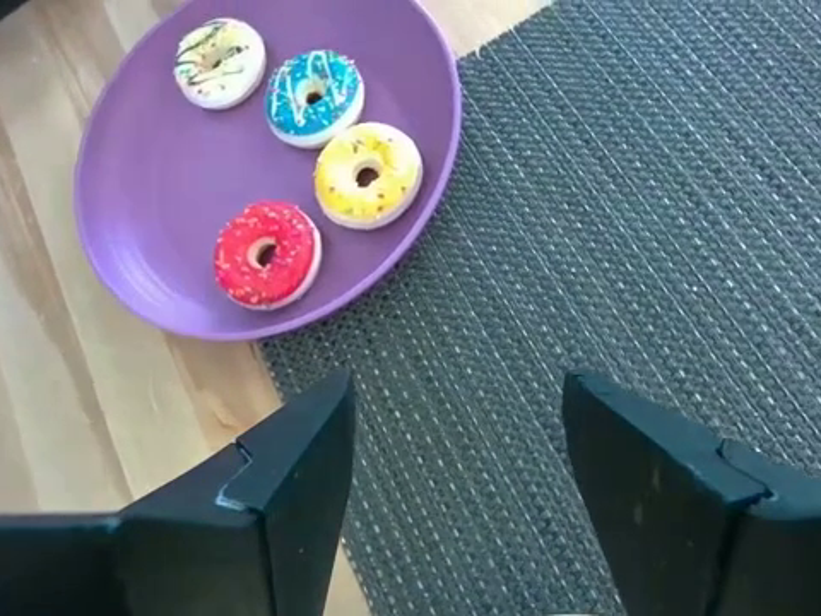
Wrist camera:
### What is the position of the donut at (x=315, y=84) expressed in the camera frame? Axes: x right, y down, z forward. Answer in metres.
-0.049, -0.106, 0.264

